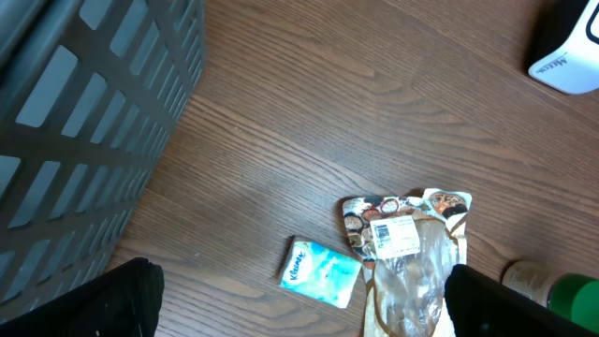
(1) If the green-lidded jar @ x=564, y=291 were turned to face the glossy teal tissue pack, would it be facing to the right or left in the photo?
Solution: Left.
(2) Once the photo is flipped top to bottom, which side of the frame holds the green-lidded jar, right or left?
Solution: Right.
